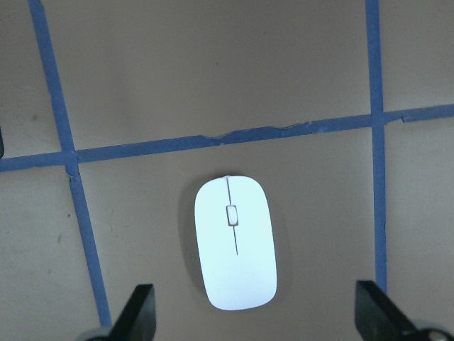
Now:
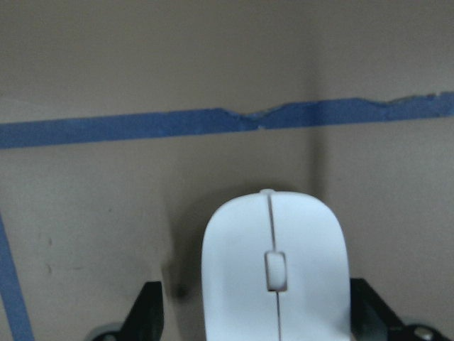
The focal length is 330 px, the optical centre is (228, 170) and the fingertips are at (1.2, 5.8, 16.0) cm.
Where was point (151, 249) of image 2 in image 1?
[166, 213]
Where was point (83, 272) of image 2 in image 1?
[129, 228]
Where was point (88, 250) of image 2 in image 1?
[132, 216]
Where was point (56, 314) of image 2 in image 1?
[114, 254]
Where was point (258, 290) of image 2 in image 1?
[223, 225]
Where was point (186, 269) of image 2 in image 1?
[186, 222]
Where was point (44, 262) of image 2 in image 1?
[108, 223]
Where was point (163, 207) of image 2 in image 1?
[173, 189]
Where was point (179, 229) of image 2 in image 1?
[181, 200]
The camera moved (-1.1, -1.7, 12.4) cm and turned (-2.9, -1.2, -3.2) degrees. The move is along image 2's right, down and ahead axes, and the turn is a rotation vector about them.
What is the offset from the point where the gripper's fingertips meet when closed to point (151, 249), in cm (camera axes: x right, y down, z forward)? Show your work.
Match in image 1: (166, 213)
Lens distortion: small
Corrected for the turn = (166, 213) rotated by (2.9, 1.2, 3.2) degrees = (172, 193)
Disparity in y = 193 - 249 = -56 px
Pixels from centre = 193 - 170 = 23 px
Depth = (focal length * move down - pixels from centre * move ahead) / disparity = (330 * (-1.7) - 23 * 12.4) / (-56) = (-561 - 285.2) / (-56) = -846.2 / (-56) = 15.1 cm
Right of the camera = (x - centre x) * depth / focal length = (151 - 228) * 15.1 / 330 = -3.5 cm
Down from the camera = (y - centre y) * depth / focal length = (249 - 170) * 15.1 / 330 = 3.6 cm
From the fingertips = (right, down, depth) - fingertips = (-3.5, 3.6, 15.1) - (1.2, 5.8, 16.0) = (-4.7, -2.2, -0.9) cm
Would the fingertips close on that exact spot? no
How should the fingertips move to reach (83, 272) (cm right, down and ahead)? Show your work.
Match in image 1: (129, 228)
Lens distortion: small
Corrected for the turn = (129, 228) rotated by (2.9, 1.2, 3.2) degrees = (135, 205)
Disparity in y = 205 - 272 = -67 px
Pixels from centre = 205 - 170 = 35 px
Depth = (focal length * move down - pixels from centre * move ahead) / disparity = (330 * (-1.7) - 35 * 12.4) / (-67) = (-561 - 434) / (-67) = -995 / (-67) = 14.9 cm
Right of the camera = (x - centre x) * depth / focal length = (83 - 228) * 14.9 / 330 = -6.5 cm
Down from the camera = (y - centre y) * depth / focal length = (272 - 170) * 14.9 / 330 = 4.6 cm
From the fingertips = (right, down, depth) - fingertips = (-6.5, 4.6, 14.9) - (1.2, 5.8, 16.0) = (-7.7, -1.2, -1.1) cm
Would the fingertips close on that exact spot? no
